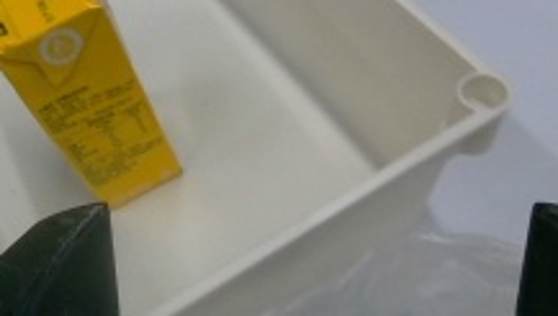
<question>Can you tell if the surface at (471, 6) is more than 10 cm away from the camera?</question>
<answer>Yep.</answer>
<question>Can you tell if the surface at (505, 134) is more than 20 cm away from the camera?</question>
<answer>Yep.</answer>
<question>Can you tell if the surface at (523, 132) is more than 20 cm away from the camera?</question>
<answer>Yep.</answer>
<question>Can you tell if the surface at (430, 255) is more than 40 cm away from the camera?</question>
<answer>Nope.</answer>
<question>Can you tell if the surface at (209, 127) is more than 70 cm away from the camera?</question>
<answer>Nope.</answer>
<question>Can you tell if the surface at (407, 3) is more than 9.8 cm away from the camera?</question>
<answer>Yep.</answer>
